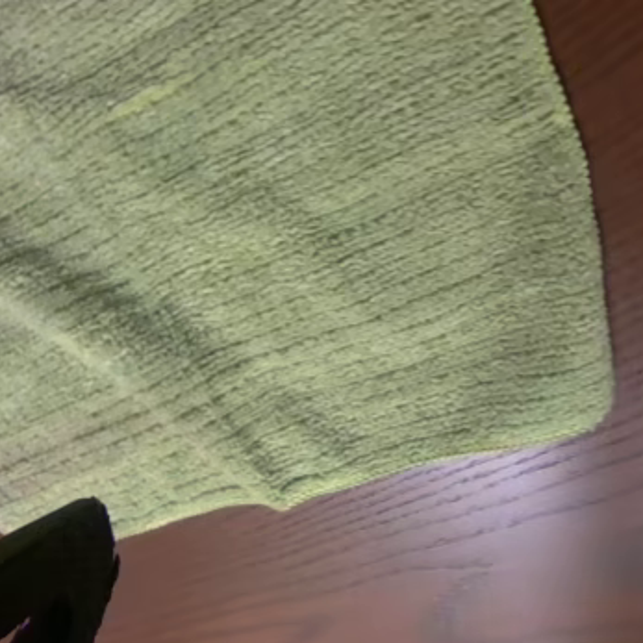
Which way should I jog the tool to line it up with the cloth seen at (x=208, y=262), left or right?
left

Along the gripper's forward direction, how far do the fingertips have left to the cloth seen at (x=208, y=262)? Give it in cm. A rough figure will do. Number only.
12

